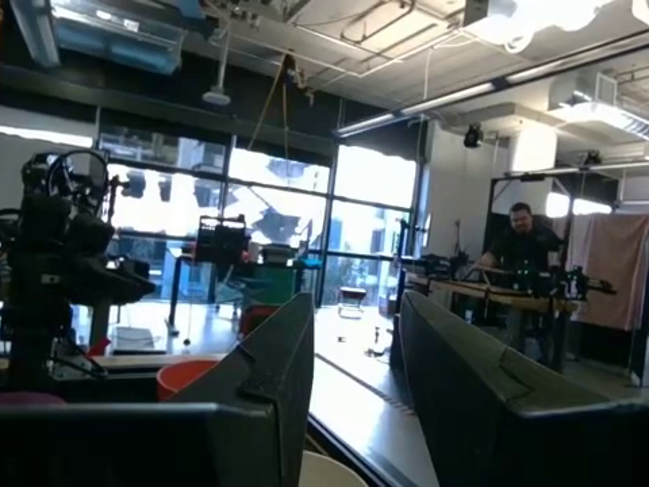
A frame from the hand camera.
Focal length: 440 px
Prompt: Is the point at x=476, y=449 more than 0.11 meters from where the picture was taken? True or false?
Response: False.

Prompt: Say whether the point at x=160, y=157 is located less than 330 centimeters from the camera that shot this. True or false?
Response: False.

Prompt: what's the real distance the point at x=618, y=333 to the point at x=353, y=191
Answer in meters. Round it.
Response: 3.51 meters.

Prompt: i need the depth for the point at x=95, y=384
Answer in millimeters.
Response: 659 millimeters.

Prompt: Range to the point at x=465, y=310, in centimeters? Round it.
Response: 376 centimeters.

